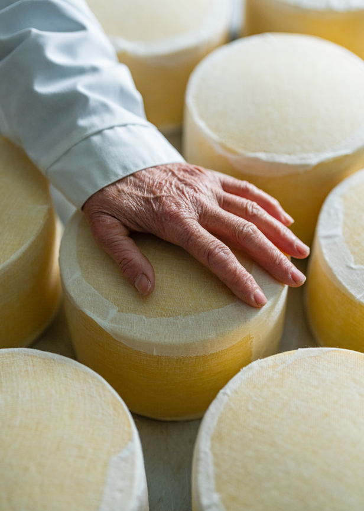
### What's the spatial distance between the sleeve cuff seen at (109, 160) and the aging cheese seen at (162, 324), in cm? Roughly is fine. Format: JSON
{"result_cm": 14}

### Teleop here, how wide is the aging cheese seen at (162, 324) so I can set the jaws, in cm? Roughly is fine. Format: JSON
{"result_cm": 16}

### Give me the depth of the sleeve cuff. Give it in cm. Roughly is fine. Format: JSON
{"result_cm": 57}

